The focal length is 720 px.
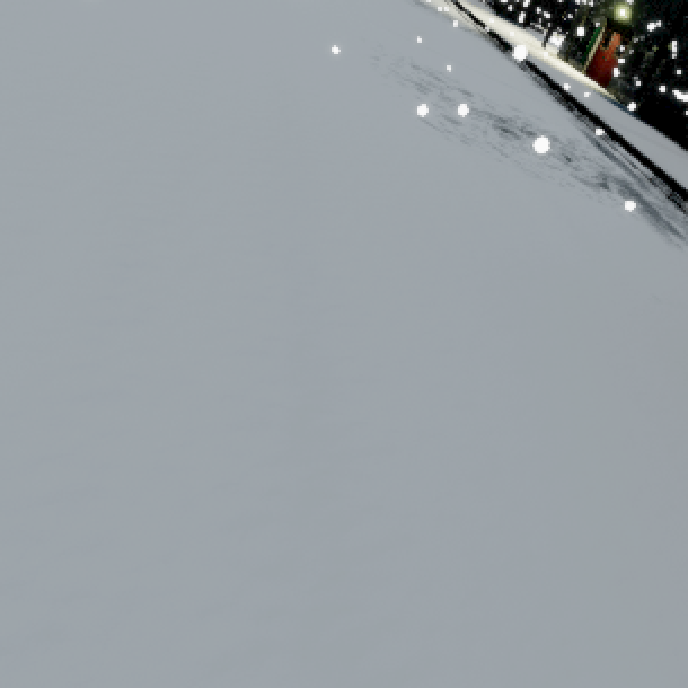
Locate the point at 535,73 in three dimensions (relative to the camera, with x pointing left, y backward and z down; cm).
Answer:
(-654, -2421, -894)

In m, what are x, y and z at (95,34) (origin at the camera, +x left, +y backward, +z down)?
(2.34, -8.18, -3.02)

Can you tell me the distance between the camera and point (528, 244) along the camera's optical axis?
25.5 feet

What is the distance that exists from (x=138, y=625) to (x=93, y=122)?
460 cm

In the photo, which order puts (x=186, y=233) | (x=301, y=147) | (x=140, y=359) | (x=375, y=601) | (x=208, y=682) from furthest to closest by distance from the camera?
(x=301, y=147) → (x=186, y=233) → (x=140, y=359) → (x=375, y=601) → (x=208, y=682)

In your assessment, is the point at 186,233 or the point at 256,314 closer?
the point at 256,314

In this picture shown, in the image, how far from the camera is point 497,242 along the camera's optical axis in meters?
7.40

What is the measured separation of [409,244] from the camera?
253 inches

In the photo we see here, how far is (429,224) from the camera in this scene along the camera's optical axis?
7.10 meters

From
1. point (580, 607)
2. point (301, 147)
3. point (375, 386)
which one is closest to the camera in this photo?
point (580, 607)

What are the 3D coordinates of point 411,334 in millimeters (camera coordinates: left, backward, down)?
(-491, -4937, -48)

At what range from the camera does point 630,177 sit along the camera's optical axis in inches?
579

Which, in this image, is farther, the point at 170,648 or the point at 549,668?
the point at 549,668

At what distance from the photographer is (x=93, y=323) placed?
3.86 m

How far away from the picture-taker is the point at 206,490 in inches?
122

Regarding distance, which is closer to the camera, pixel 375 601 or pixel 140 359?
pixel 375 601

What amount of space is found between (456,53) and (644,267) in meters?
13.2

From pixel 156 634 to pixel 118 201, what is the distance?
3329 millimetres

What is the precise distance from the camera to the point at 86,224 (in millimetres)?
4686

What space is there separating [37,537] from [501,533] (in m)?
1.97

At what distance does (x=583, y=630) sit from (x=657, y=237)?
9095 mm

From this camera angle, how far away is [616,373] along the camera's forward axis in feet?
18.6

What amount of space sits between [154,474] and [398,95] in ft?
32.8
